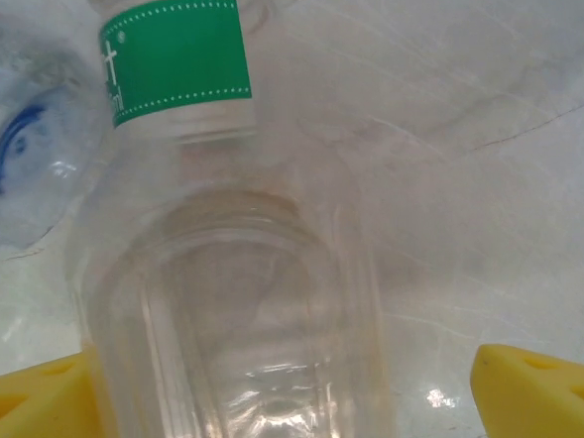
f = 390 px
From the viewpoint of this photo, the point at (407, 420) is 13 cm away.
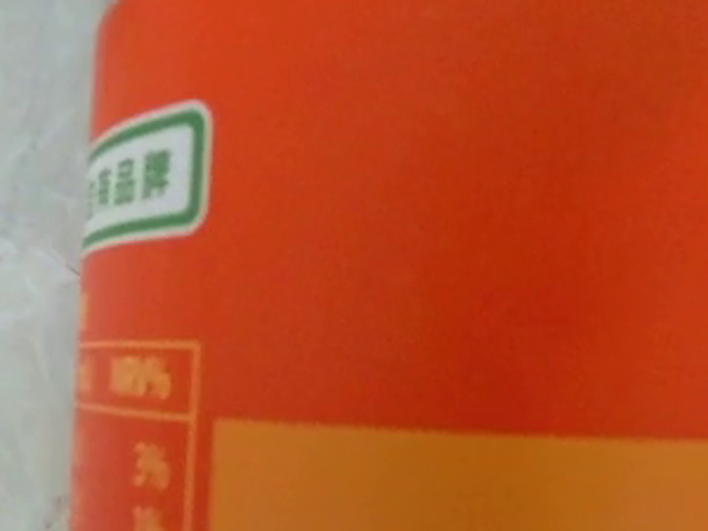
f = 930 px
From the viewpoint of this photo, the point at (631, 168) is 5 cm away.
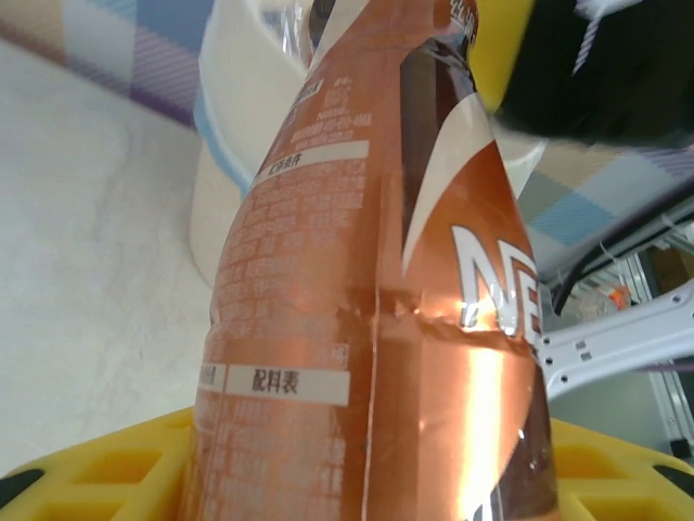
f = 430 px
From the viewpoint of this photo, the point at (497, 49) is 14 cm away.
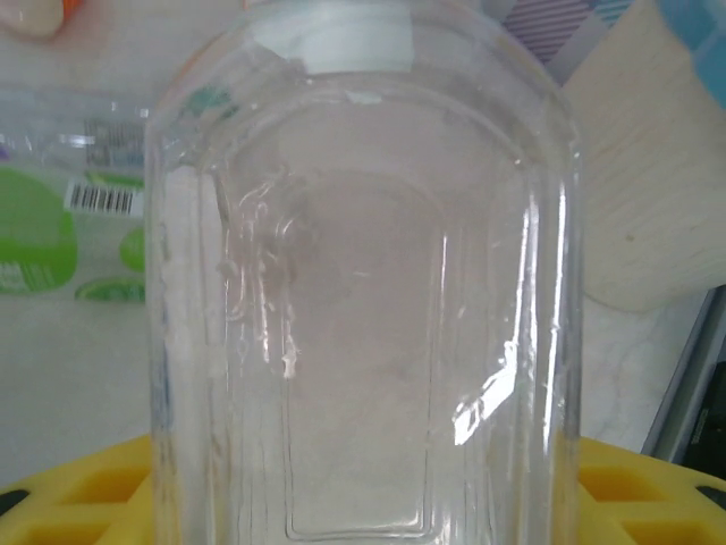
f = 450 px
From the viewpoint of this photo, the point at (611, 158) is 33 cm away.
